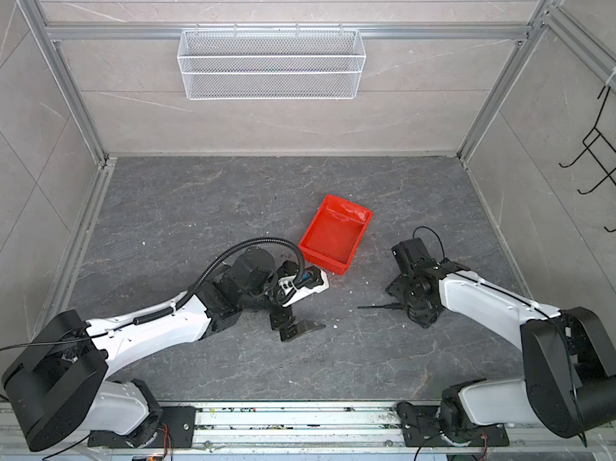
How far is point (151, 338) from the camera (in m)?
0.505
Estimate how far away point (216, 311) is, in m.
0.595
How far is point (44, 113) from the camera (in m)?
0.978
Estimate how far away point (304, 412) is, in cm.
77.9
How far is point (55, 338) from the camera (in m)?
0.444
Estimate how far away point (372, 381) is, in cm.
80.8
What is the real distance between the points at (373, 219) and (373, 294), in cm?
22.9
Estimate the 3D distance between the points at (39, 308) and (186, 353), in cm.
41.2
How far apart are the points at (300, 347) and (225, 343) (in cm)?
16.9
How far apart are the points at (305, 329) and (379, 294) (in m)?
0.329
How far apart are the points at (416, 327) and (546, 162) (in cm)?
52.1
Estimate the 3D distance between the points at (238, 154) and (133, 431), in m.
0.818
